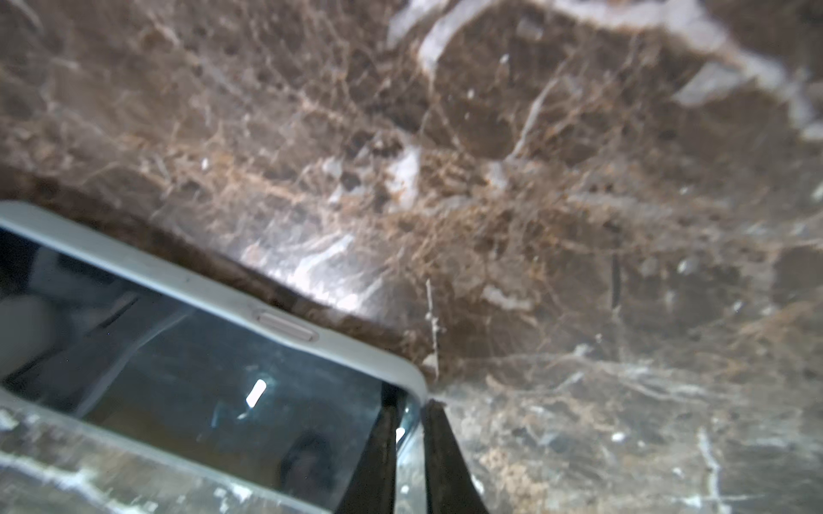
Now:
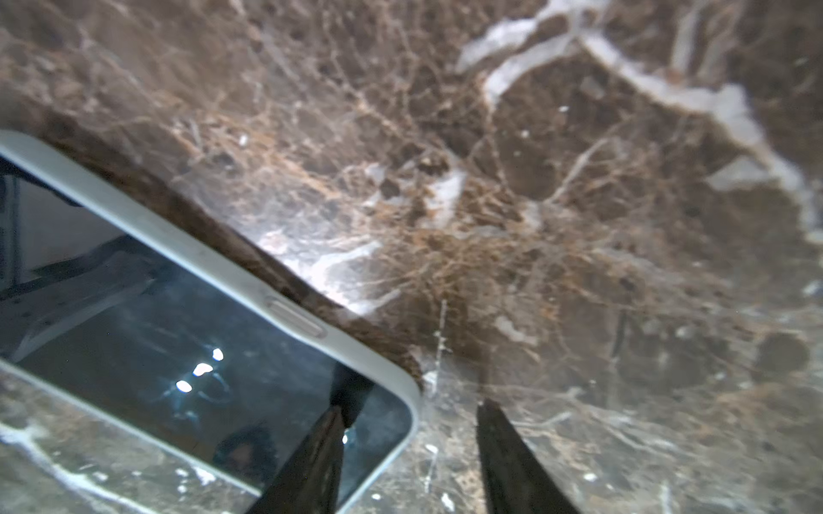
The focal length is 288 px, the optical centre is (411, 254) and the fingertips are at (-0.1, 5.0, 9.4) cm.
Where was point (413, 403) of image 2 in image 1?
[418, 390]
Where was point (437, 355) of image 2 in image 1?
[433, 337]
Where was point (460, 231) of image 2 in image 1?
[428, 208]
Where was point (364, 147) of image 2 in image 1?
[317, 144]
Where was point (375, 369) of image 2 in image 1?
[372, 362]
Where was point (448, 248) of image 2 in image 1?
[420, 227]
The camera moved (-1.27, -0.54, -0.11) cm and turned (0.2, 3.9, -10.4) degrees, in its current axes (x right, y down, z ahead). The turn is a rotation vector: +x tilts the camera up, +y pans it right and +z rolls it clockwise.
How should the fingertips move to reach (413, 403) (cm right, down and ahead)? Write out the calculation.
Same point in image 1: (418, 390)
Lens distortion: small
With the camera's turn undone = (418, 390) rotated by (-0.2, -3.9, 10.4) degrees = (374, 389)
Shift in x = 374 − 413 = -39 px
Pixels from centre = 374 − 411 = -37 px
Depth = (focal length × move right − pixels from centre × move ahead) ÷ shift = (288 × (-1.27) − (-37) × (-0.11)) ÷ (-39) = (-365.76 − 4.07) ÷ (-39) = -369.83 ÷ (-39) = 9.5 cm
Right of the camera ≈ 0.0 cm
Down from the camera ≈ 4.6 cm
Offset = (right, down, depth) − fingertips = (0.0, 4.6, 9.5) − (-0.1, 5.0, 9.4) = (0.1, -0.4, 0.1) cm
Between the fingers? yes
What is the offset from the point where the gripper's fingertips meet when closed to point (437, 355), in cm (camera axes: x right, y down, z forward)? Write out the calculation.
Same point in image 1: (433, 337)
Lens distortion: small
With the camera's turn undone = (433, 337) rotated by (-0.2, -3.9, 10.4) degrees = (398, 339)
Shift in x = 398 − 437 = -39 px
Pixels from centre = 398 − 411 = -13 px
Depth = (focal length × move right − pixels from centre × move ahead) ÷ shift = (288 × (-1.27) − (-13) × (-0.11)) ÷ (-39) = (-365.76 − 1.43) ÷ (-39) = -367.19 ÷ (-39) = 9.4 cm
Right of the camera ≈ 0.8 cm
Down from the camera ≈ 3.1 cm
Offset = (right, down, depth) − fingertips = (0.8, 3.1, 9.4) − (-0.1, 5.0, 9.4) = (0.9, -1.9, 0.0) cm
Between the fingers? maybe
